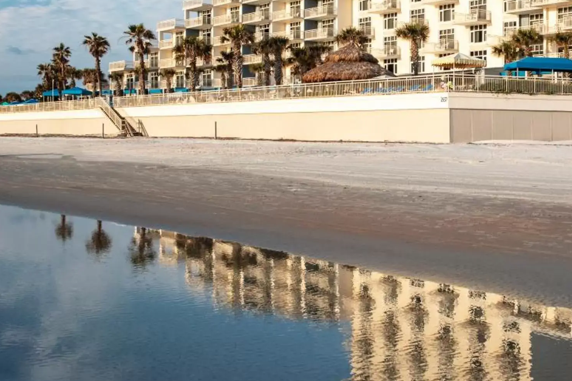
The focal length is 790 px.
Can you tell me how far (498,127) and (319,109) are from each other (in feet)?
34.9

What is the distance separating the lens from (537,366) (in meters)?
5.61

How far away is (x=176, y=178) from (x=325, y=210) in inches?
372

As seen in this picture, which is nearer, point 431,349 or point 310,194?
point 431,349

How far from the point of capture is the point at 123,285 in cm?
899

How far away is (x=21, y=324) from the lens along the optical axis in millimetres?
7368

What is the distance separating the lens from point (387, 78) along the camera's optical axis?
137ft

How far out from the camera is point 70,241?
12.5 meters

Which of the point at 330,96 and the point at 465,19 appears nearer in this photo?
the point at 330,96

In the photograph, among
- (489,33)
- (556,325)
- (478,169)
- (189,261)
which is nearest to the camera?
(556,325)

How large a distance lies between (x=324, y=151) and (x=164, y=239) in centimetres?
2230

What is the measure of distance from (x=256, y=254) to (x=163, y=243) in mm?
1886

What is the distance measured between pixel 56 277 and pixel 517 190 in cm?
1128

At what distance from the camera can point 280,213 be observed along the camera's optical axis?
14969 millimetres

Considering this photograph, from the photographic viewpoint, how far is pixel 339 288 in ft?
27.9

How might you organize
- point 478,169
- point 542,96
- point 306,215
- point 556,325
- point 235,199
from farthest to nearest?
point 542,96, point 478,169, point 235,199, point 306,215, point 556,325

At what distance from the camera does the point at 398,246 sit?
36.3 ft

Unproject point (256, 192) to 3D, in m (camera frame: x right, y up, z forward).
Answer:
(-0.68, -0.04, 18.86)

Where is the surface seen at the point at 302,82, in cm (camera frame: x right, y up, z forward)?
(103, 664, 4830)

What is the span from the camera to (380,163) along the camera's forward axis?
2704 cm

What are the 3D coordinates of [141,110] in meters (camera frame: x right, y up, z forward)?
(-11.38, 6.33, 63.22)

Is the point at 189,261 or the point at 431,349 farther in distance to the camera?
the point at 189,261

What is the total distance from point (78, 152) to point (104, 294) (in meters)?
35.3
